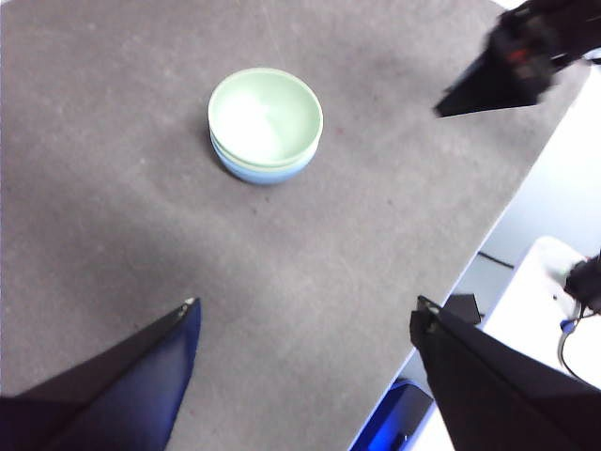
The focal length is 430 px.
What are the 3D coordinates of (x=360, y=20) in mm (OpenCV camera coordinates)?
(92, -362, 753)

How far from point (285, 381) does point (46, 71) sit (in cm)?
53.9

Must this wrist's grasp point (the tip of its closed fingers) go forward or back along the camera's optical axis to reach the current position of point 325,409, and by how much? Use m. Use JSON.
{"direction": "forward", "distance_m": 0.319}

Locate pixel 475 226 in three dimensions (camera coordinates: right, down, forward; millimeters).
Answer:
(229, 1, 583)

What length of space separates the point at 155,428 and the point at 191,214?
454 mm

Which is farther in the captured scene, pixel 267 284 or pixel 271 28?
pixel 271 28

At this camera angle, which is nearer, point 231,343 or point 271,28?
point 231,343

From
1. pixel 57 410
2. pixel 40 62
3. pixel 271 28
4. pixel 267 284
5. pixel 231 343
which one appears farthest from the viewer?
pixel 271 28

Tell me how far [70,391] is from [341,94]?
64.0cm

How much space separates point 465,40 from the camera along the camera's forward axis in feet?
2.50

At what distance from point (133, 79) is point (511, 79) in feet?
1.71

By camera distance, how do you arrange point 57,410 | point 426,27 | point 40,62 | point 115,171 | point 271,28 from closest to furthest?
point 57,410
point 115,171
point 40,62
point 271,28
point 426,27

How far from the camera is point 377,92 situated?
678mm

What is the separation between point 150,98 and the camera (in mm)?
612

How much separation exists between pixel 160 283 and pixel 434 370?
428 mm

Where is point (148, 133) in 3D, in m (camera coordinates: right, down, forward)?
(-0.217, -0.126, 0.584)

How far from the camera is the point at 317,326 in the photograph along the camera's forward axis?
1.615ft

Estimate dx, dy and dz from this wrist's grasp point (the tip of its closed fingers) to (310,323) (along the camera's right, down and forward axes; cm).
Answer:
(0.3, 8.6, 36.0)

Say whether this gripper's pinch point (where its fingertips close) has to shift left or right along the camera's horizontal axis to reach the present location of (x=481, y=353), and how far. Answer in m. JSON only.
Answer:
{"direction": "right", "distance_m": 0.038}

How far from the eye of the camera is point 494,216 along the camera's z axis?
1.950 feet

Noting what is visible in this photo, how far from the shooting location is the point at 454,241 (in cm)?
56.8

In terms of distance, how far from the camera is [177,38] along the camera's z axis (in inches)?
26.52

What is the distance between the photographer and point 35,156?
54.5 cm

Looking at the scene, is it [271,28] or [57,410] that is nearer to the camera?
[57,410]

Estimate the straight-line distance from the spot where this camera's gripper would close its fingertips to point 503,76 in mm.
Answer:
259

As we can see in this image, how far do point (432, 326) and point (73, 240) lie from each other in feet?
1.62

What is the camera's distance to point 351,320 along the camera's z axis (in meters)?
0.50
